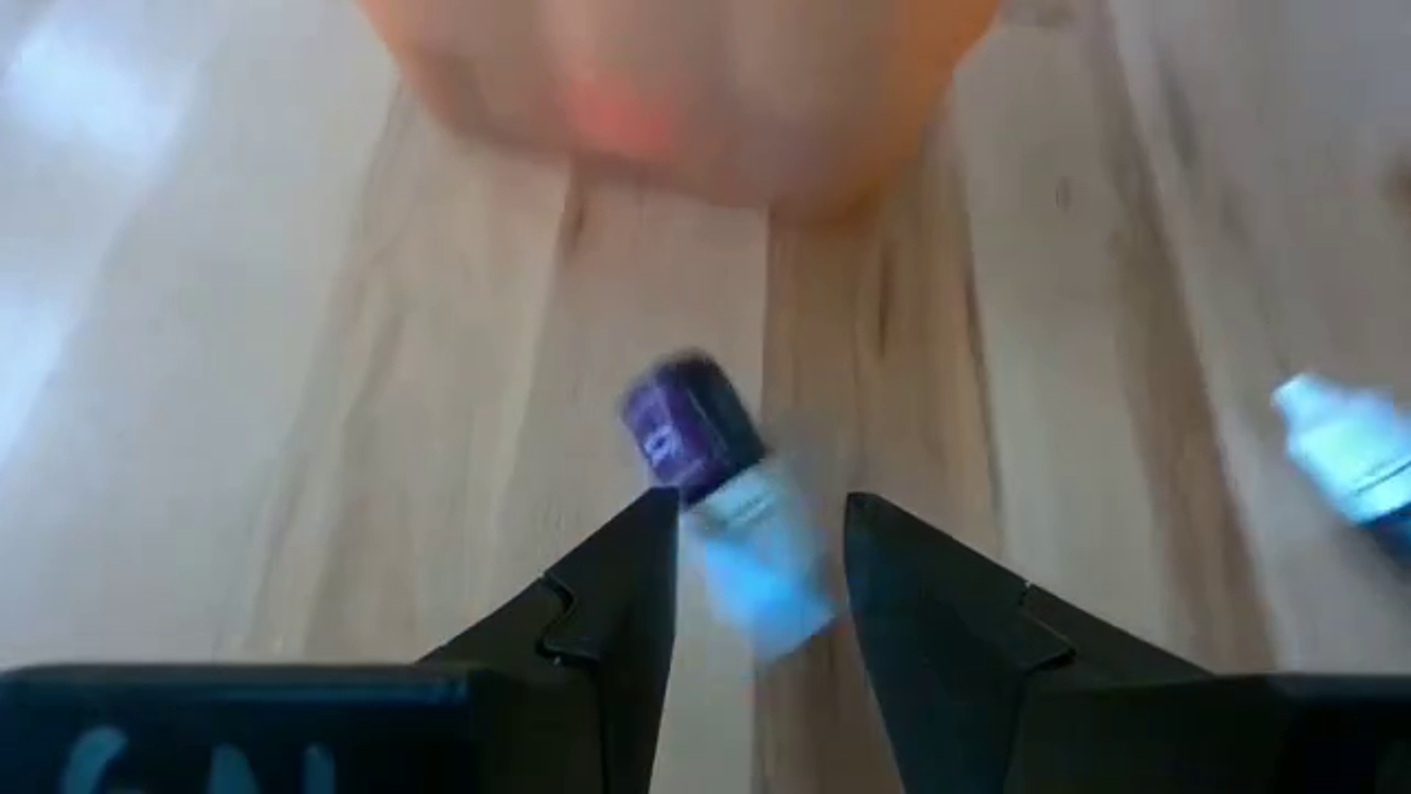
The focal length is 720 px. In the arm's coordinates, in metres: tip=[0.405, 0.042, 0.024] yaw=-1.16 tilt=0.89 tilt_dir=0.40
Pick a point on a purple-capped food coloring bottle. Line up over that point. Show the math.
Purple-capped food coloring bottle: pixel (717, 486)
Going straight down, the gripper lands at: (773, 539)
Error right in the picture ≈ -0.009 m
Error up in the picture ≈ 0.007 m
Picture right, in the arm's axes = (cos(yaw), sin(yaw)) = (cos(-1.16), sin(-1.16)) = (0.399, -0.917)
Picture up, in the arm's axes = (-sin(yaw), cos(yaw)) = (0.917, 0.399)
Move = error right × picture right + error up × picture up = -0.009 × (0.399, -0.917) + 0.007 × (0.917, 0.399) = (0.003, 0.011) m
New position = tip + move = (0.405, 0.042) + (0.003, 0.011) = (0.408, 0.053) m
Distance to move = √(0.003² + 0.011²) = 0.011 m
Lined up before moving (within 0.02 m)? 0.011 < 0.02, so yes
